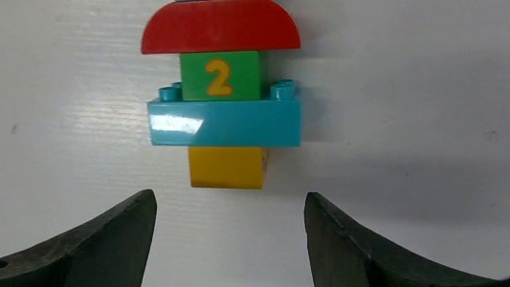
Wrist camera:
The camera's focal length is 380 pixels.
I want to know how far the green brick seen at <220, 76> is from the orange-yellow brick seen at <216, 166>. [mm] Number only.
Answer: 38
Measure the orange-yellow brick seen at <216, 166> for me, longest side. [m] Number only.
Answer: 0.032
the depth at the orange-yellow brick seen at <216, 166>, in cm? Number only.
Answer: 15.9
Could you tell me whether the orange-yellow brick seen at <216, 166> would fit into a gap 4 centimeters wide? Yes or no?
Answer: Yes
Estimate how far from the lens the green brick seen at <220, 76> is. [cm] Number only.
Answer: 14.7
